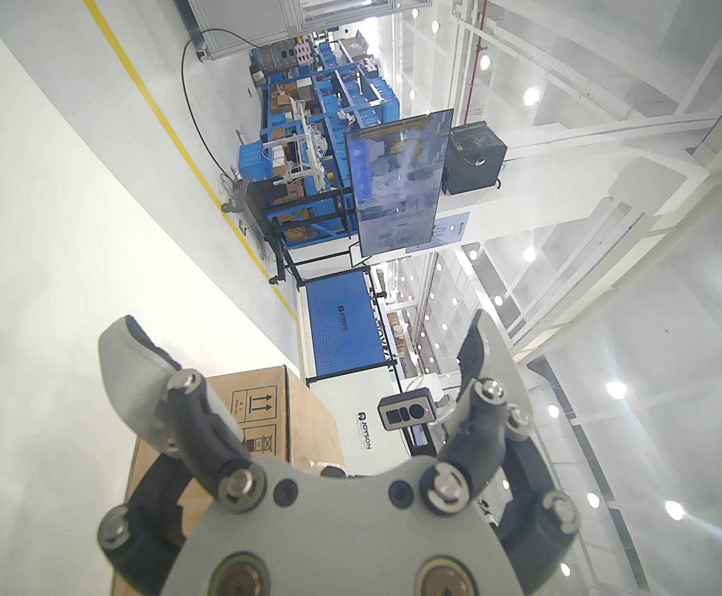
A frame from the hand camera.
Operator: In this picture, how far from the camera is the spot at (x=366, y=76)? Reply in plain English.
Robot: It's roughly 3.98m from the lens.
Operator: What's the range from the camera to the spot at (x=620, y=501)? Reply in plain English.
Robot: Around 3.65m.
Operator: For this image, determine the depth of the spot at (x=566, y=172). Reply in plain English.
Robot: It's about 3.03m away.
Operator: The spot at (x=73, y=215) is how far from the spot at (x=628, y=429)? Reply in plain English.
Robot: 5.80m or so.
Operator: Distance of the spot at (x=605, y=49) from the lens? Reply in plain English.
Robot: Close to 2.71m.
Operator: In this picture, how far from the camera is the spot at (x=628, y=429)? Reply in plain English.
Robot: Estimated at 3.56m.
